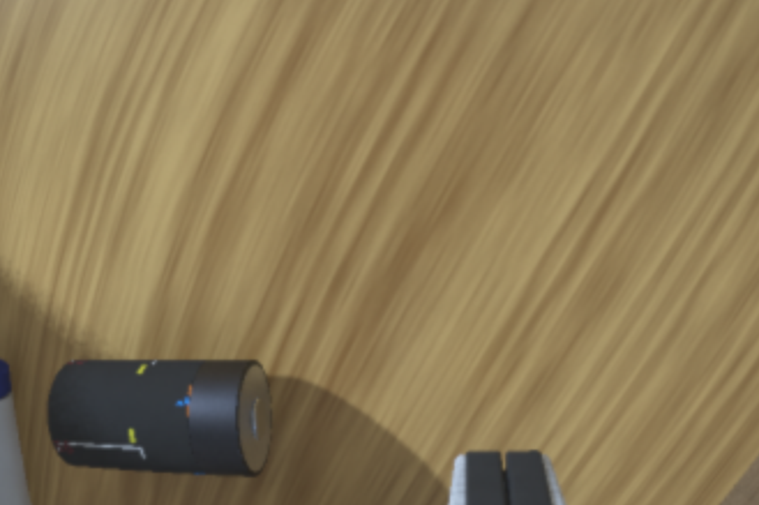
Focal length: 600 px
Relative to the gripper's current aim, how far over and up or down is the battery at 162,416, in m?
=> 0.088 metres to the left; 0.016 metres up
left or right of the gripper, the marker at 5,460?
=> left
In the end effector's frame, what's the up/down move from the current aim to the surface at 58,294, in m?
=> 0.041 metres up
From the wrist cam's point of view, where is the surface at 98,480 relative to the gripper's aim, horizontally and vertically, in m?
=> 0.141 metres to the left; 0.030 metres down
